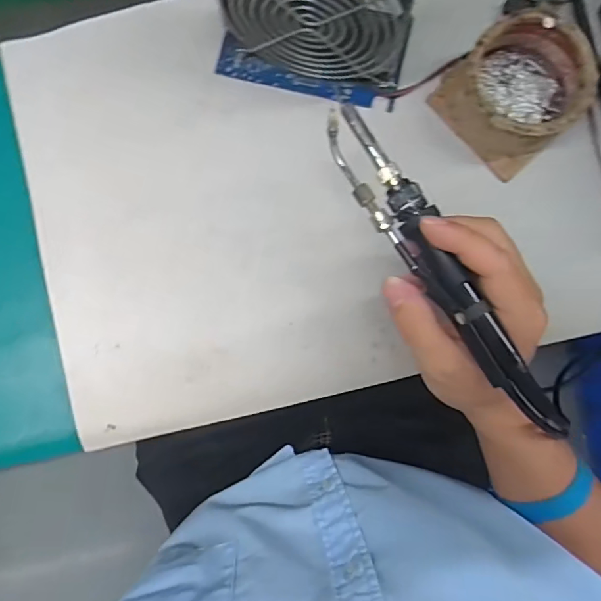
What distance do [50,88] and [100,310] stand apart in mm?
168

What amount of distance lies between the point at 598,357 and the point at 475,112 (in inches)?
11.90

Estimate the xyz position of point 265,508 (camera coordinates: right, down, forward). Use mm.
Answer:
(-28, 171, 407)

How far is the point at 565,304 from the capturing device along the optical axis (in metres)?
0.371

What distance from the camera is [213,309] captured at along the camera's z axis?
1.188ft

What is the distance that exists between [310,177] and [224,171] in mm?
64

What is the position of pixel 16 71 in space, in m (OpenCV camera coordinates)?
(-0.210, -0.170, 0.366)

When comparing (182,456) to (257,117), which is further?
(182,456)

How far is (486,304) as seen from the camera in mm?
271

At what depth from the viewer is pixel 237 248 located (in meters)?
0.364

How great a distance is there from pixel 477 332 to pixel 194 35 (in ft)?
0.974

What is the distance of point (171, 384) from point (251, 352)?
0.206ft

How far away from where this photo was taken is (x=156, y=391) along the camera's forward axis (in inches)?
14.13

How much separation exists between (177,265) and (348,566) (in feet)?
0.790

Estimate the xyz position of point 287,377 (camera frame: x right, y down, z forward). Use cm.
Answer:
(-0.9, 5.5, 35.5)

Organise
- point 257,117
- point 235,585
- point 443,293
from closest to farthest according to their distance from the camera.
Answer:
point 443,293 < point 235,585 < point 257,117

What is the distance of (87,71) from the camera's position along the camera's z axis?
0.369 meters

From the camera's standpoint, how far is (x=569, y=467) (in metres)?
0.332

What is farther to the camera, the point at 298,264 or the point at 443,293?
the point at 298,264

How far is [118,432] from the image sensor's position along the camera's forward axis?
0.355m

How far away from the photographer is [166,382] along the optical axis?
0.360 meters

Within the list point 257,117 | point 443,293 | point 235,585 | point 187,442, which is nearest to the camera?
point 443,293

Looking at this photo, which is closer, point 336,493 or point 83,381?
point 83,381
